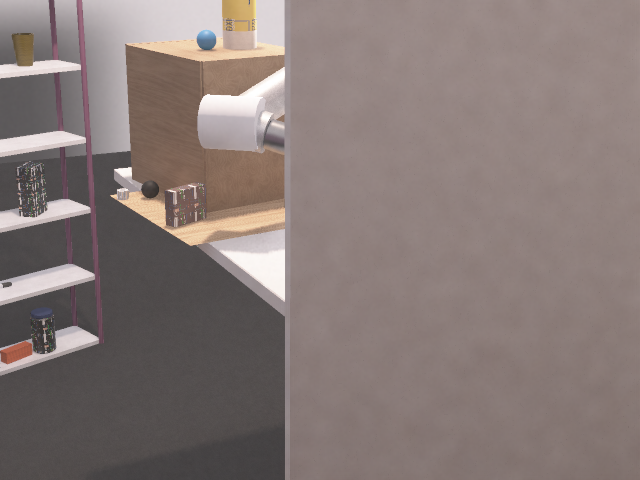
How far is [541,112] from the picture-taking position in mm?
1680

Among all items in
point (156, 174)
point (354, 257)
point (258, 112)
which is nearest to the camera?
point (354, 257)

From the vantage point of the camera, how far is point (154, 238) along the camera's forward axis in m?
4.818

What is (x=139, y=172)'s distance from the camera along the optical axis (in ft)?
7.547

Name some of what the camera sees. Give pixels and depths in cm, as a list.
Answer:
- box (185, 204): 198.1 cm

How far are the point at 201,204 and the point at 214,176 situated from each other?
80 millimetres

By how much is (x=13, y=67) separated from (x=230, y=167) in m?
1.475

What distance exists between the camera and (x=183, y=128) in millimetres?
2086

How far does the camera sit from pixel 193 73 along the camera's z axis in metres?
2.010

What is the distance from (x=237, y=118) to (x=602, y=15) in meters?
0.681

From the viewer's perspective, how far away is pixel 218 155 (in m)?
2.056

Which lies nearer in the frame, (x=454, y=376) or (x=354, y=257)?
(x=354, y=257)

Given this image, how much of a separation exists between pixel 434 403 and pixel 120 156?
16.602 ft

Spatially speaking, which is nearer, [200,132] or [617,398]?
[200,132]

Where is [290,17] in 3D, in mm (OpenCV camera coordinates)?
(-43, -324, 1414)

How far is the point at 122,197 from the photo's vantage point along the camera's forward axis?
2.160 meters

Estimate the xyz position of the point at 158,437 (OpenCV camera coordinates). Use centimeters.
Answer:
(-49.1, 60.0, 295.5)

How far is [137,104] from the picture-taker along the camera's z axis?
7.365 feet
